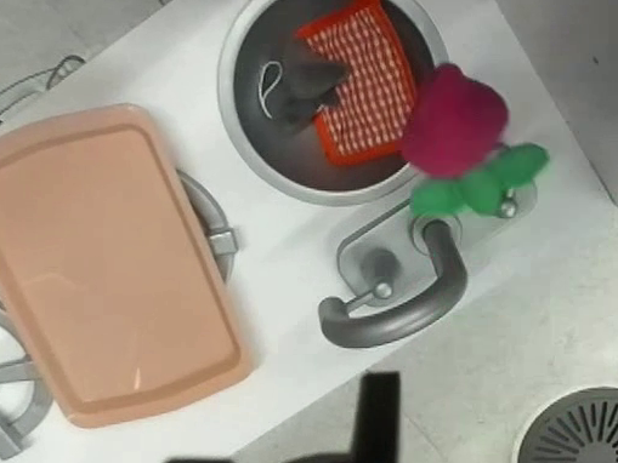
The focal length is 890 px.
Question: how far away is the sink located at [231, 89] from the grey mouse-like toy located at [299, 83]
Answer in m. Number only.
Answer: 0.050

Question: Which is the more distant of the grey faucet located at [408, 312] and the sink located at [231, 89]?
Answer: sink

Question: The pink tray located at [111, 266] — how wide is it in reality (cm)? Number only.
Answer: 15.2

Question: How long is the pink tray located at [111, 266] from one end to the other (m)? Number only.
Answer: 0.227

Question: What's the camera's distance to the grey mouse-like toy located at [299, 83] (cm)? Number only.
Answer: 64.5

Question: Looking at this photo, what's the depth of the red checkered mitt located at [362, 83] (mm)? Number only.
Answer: 642

